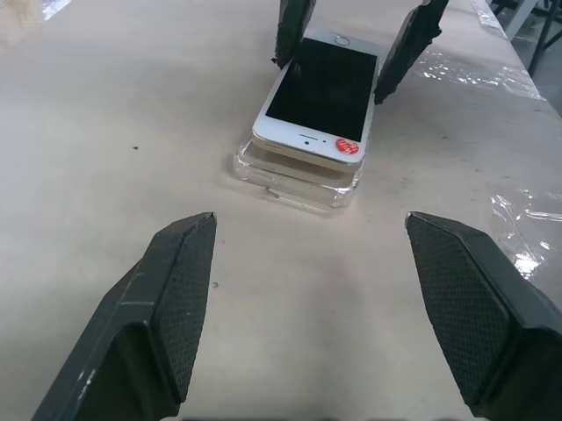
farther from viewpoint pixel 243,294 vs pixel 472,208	pixel 472,208
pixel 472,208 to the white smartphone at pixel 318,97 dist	4 inches
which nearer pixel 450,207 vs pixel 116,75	pixel 450,207
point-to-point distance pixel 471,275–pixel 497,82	9 inches
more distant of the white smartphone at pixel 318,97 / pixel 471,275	the white smartphone at pixel 318,97
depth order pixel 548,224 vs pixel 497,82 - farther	pixel 497,82
